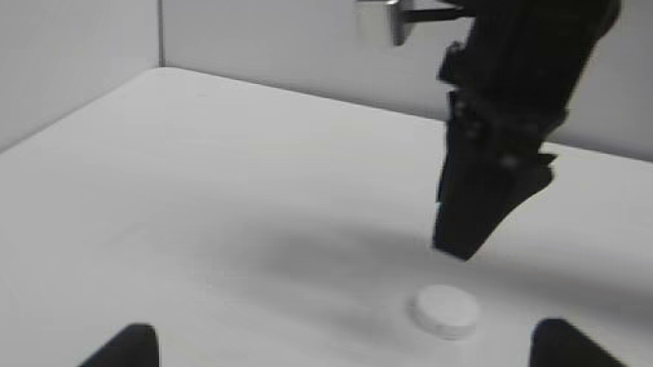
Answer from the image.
| the white cap at (444, 310) depth value | 0.395 meters. |
| the white cap at (444, 310)_width | 0.039 meters. |
